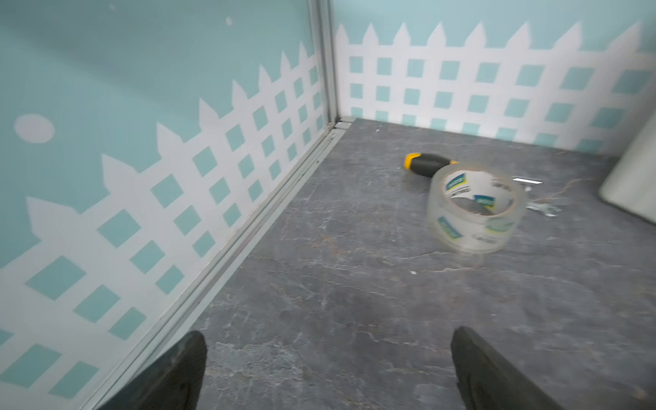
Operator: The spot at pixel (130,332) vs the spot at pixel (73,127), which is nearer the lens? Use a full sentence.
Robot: Between the spot at pixel (130,332) and the spot at pixel (73,127), the one closer to the camera is the spot at pixel (73,127).
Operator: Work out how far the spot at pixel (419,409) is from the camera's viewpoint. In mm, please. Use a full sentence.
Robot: The spot at pixel (419,409) lies at roughly 203 millimetres from the camera.
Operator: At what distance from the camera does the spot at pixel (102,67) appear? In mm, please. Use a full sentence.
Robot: The depth of the spot at pixel (102,67) is 216 millimetres.
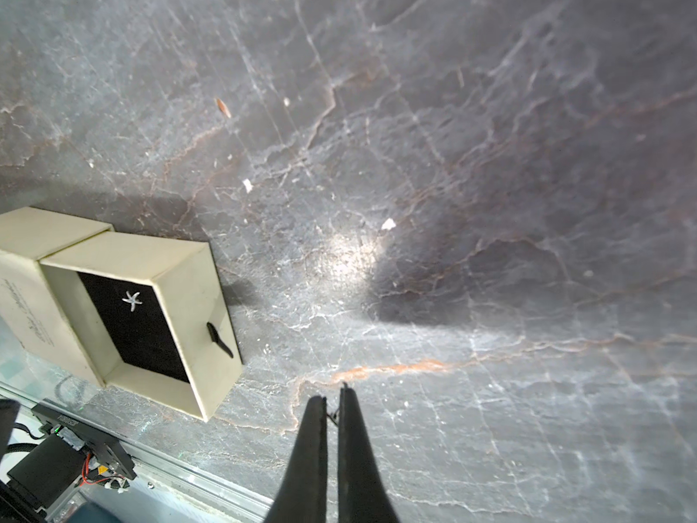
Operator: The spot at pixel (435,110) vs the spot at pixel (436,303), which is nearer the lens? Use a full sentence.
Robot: Between the spot at pixel (435,110) and the spot at pixel (436,303), the one closer to the camera is the spot at pixel (435,110).
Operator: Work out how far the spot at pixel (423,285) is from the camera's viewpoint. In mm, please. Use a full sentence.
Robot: The spot at pixel (423,285) lies at roughly 101 millimetres from the camera.
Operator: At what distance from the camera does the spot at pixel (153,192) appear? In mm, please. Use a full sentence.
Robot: The depth of the spot at pixel (153,192) is 123 millimetres.
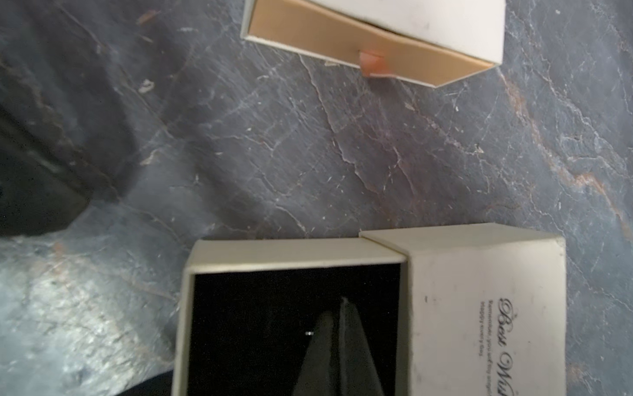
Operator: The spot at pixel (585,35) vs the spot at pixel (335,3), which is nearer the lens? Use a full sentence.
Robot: Between the spot at pixel (585,35) and the spot at pixel (335,3), the one closer to the camera is the spot at pixel (335,3).
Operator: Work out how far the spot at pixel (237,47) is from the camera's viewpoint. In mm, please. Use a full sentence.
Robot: The spot at pixel (237,47) lies at roughly 105 millimetres from the camera.
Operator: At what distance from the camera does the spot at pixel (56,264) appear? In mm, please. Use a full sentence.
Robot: The depth of the spot at pixel (56,264) is 94 millimetres.
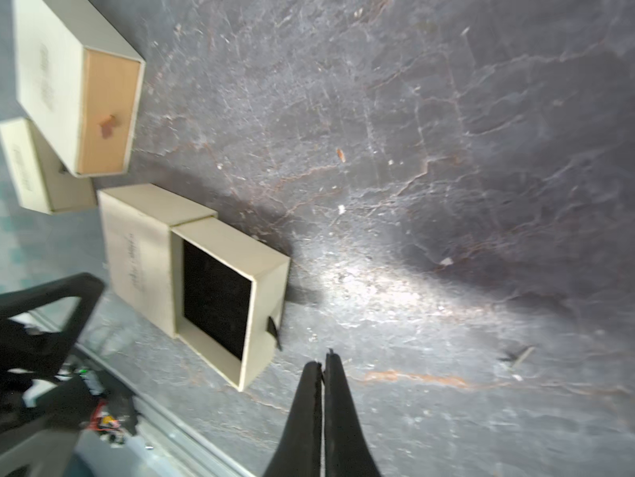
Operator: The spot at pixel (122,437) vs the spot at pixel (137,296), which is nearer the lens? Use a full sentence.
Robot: Between the spot at pixel (122,437) and the spot at pixel (137,296), the one closer to the camera is the spot at pixel (137,296).
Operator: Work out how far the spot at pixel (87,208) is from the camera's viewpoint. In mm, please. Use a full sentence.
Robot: The spot at pixel (87,208) lies at roughly 271 millimetres from the camera.
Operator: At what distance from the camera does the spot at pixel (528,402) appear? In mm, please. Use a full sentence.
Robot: The depth of the spot at pixel (528,402) is 114 millimetres.
